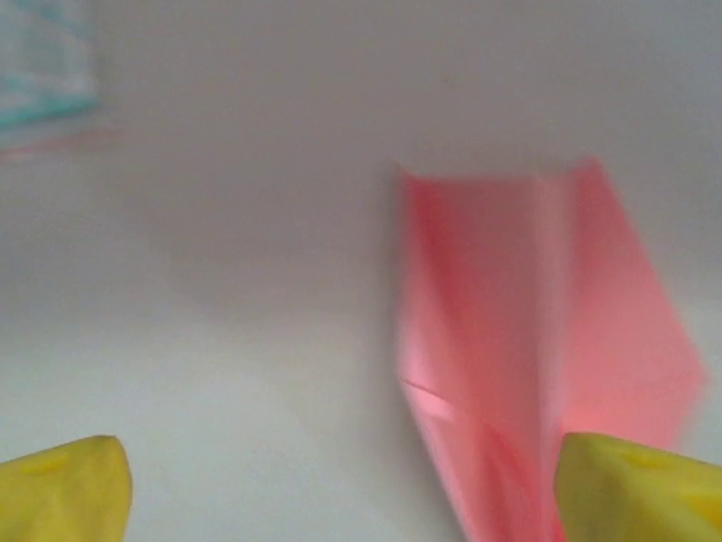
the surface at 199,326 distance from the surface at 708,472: 7.8 in
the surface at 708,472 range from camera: 3.1 in
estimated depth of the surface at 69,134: 9.9 in
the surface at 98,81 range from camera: 10.1 in
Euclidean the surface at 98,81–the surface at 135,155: 1.7 in
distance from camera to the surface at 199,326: 9.4 in
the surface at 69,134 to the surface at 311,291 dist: 5.3 in
